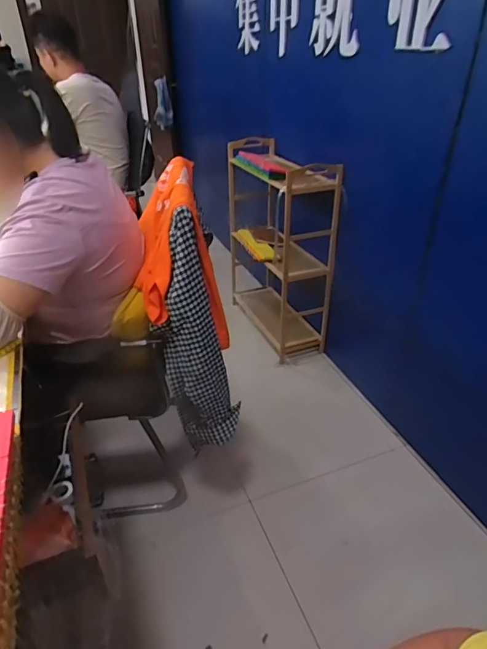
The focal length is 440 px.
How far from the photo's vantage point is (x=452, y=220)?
3.498 feet

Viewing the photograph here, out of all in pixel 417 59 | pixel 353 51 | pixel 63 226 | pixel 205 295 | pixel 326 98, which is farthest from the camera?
pixel 326 98

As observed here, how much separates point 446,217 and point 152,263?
730 mm

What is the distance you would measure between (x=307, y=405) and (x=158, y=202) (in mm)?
1076

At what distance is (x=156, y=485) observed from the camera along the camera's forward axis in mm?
1386

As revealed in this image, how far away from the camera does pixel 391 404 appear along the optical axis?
1.558 m

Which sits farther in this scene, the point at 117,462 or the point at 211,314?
the point at 117,462

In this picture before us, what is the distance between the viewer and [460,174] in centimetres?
100.8

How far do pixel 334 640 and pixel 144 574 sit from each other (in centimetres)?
49.7

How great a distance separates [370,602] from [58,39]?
8.370 feet

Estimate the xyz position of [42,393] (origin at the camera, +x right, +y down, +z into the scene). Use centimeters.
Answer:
(-47.1, 16.1, 103.0)

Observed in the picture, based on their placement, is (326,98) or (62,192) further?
(326,98)

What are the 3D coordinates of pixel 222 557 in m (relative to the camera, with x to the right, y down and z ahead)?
(-0.057, 0.646, 1.220)

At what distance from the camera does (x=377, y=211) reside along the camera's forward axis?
1.423 m

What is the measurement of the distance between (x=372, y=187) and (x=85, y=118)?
1349 mm

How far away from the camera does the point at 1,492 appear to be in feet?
1.551

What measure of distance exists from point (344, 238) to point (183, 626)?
1301 millimetres

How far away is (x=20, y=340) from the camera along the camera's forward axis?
0.813 meters

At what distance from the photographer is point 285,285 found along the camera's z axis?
160.7 cm

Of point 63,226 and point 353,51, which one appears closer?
point 63,226

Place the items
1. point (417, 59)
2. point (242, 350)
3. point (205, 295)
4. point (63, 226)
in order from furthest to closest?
1. point (242, 350)
2. point (417, 59)
3. point (205, 295)
4. point (63, 226)

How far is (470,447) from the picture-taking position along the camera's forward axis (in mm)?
1288

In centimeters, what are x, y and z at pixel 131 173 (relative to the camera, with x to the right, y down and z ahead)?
(-52.3, -70.4, 204.8)
